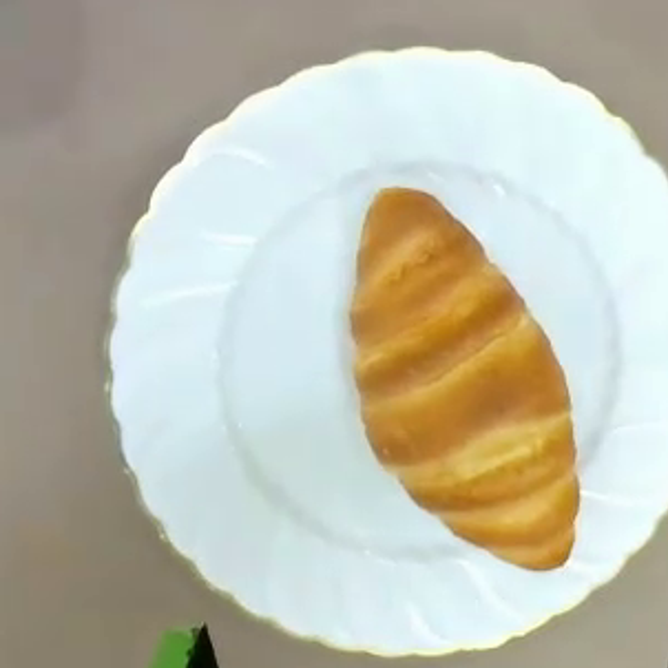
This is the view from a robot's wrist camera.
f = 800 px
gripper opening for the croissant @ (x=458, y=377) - 66 mm
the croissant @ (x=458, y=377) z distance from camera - 252 mm
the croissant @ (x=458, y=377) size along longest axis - 128 mm
